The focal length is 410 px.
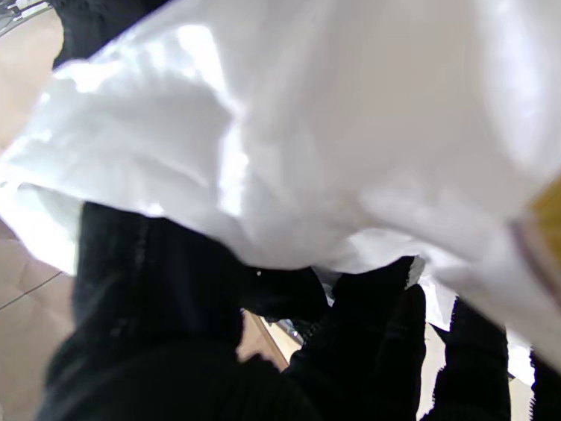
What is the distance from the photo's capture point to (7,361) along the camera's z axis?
623 millimetres

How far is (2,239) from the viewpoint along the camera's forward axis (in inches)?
28.87

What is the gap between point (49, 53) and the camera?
0.817m

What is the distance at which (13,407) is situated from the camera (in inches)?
23.14

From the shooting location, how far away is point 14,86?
2.676ft

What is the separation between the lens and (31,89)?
2.663ft

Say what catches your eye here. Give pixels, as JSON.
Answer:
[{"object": "bag", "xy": [325, 114]}]
